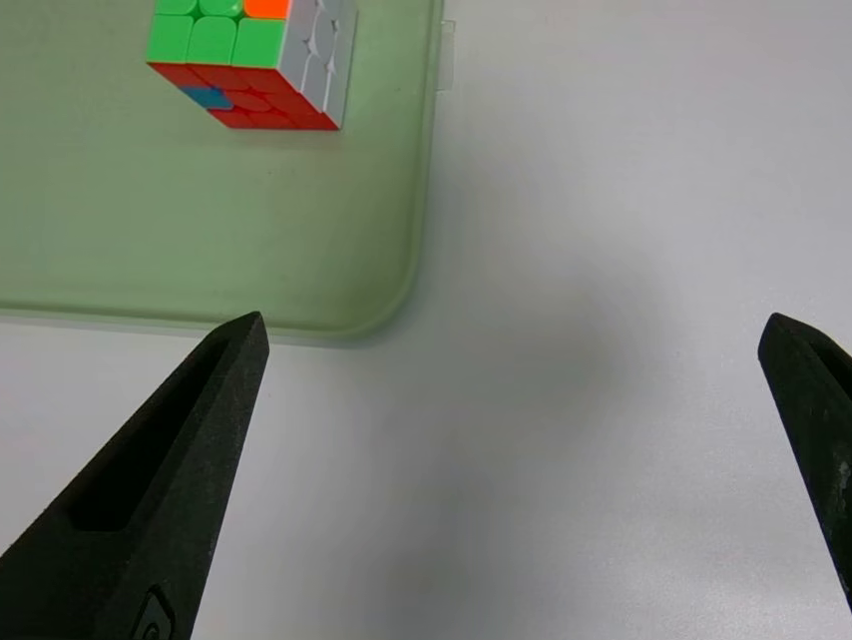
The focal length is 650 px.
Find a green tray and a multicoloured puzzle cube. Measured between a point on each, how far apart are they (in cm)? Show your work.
Green tray: at (35, 188), depth ≈ 31.1 cm
Multicoloured puzzle cube: at (252, 56), depth ≈ 22.6 cm
Gap in the image plane ≈ 13.4 cm
Depth gap = 31.1 − 22.6 = 8.5 cm
Distance = √(gap in the image plane² + depth gap²) = √(13.4² + 8.5²) = 15.9 cm
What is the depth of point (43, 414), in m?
0.301
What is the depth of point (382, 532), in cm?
26.1
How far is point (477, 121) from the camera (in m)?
0.267
